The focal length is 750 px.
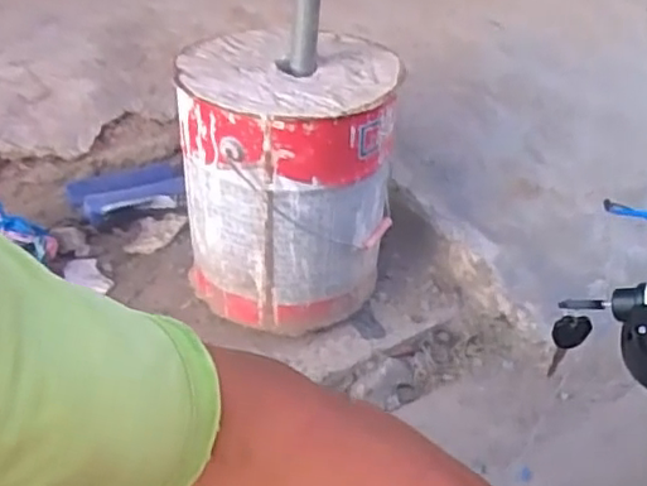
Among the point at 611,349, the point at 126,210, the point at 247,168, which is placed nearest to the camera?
the point at 247,168

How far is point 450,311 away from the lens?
110.4 centimetres

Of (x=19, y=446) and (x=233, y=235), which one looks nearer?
(x=19, y=446)

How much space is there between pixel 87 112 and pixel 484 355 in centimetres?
81.1

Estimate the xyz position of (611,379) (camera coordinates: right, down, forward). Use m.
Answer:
(0.388, 0.184, 1.008)

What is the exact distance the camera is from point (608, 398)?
1000 mm

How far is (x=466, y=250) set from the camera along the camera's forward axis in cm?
114.0

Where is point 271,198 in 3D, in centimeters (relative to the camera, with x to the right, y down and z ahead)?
(-6.3, -5.4, 91.4)

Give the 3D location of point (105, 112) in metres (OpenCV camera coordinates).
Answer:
(-0.397, -0.236, 1.379)

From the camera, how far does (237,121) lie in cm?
87.0

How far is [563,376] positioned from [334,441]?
0.734m

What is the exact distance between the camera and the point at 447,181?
1219mm

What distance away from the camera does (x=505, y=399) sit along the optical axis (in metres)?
0.939

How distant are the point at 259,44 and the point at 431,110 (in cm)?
43.5

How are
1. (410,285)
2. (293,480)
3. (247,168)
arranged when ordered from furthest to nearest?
1. (410,285)
2. (247,168)
3. (293,480)

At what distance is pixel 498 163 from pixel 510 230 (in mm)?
138

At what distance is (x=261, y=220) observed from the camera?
93.9 cm

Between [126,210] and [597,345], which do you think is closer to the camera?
[597,345]

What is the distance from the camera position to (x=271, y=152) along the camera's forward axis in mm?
876

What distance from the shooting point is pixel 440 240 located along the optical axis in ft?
3.851

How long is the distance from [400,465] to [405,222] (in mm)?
900

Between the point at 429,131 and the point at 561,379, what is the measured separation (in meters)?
0.524
